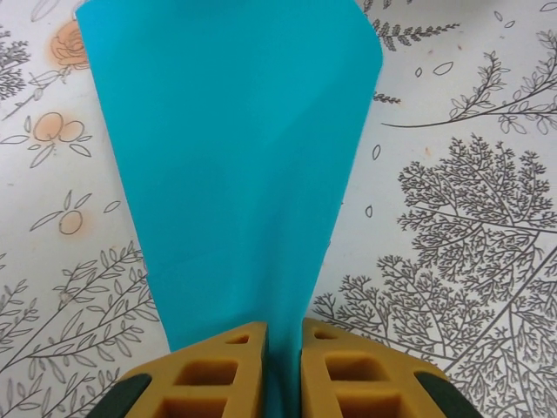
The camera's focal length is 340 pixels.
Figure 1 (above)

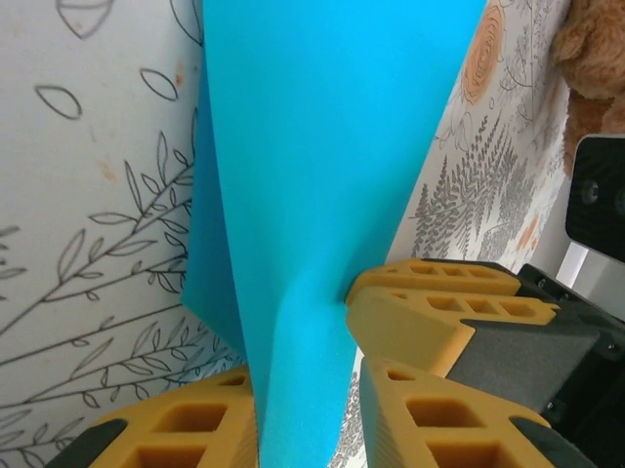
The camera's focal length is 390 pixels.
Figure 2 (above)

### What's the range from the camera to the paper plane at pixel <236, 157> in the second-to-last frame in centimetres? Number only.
11.4

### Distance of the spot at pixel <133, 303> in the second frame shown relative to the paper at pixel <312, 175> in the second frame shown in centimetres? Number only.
5.2

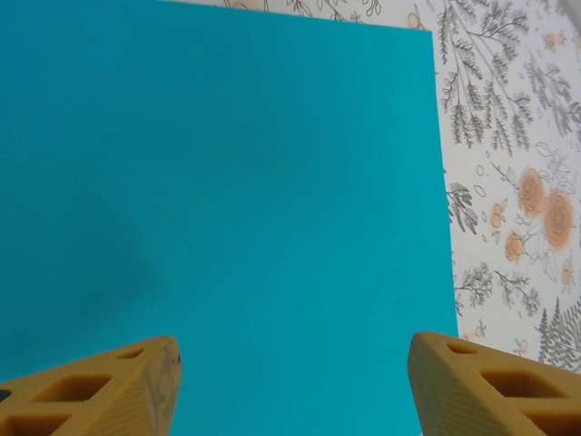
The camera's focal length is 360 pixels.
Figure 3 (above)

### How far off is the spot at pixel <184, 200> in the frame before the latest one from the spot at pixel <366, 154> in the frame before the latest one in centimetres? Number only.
6.1

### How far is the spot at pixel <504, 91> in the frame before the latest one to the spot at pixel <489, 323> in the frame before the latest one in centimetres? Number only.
14.7

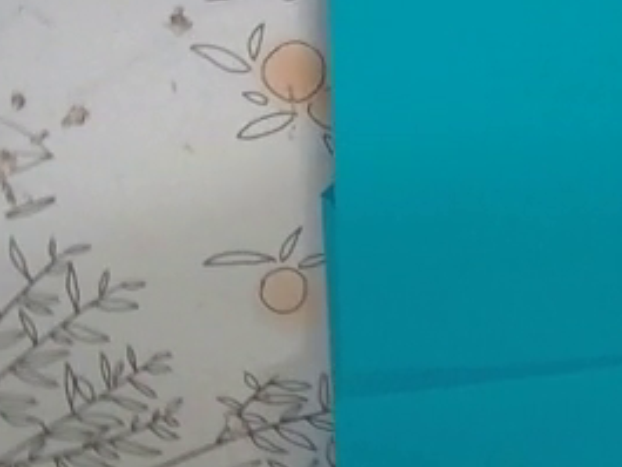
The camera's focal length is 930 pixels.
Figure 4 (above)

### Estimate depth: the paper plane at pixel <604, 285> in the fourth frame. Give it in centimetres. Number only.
13.6

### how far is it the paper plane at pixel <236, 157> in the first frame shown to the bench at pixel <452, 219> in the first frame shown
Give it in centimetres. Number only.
7.2

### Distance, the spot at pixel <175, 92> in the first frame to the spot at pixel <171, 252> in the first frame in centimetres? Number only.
5.9

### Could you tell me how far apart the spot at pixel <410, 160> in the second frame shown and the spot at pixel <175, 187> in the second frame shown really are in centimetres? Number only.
9.5

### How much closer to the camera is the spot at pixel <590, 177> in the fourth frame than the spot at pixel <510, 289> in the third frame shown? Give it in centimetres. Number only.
6.9

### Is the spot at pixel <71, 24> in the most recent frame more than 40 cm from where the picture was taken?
No.

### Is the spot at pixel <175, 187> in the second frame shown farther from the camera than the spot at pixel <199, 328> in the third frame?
No.

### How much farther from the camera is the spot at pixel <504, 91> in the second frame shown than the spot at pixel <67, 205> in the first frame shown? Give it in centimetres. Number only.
8.6

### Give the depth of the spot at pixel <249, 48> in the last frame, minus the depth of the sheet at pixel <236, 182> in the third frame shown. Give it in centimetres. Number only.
5.6

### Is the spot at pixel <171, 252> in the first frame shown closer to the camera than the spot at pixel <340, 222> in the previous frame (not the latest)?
Yes.

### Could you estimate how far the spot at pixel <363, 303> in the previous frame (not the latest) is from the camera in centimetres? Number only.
15.3

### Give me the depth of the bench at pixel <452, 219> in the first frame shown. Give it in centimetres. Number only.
10.6

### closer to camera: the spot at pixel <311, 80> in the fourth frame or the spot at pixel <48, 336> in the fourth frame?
spot at pixel <48, 336> in the fourth frame

